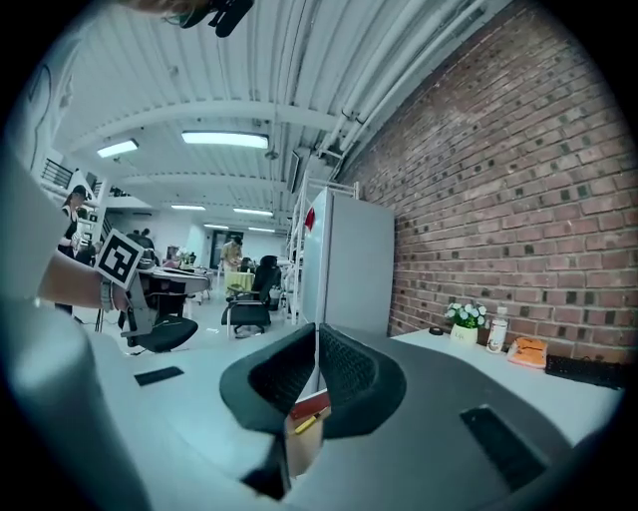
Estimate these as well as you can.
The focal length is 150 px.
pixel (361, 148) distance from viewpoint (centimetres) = 167.7
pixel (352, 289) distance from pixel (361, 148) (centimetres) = 179.5
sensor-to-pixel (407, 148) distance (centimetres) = 94.1
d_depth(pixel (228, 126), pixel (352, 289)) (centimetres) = 76.1
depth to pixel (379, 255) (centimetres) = 95.3
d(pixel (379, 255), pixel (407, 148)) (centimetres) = 88.5
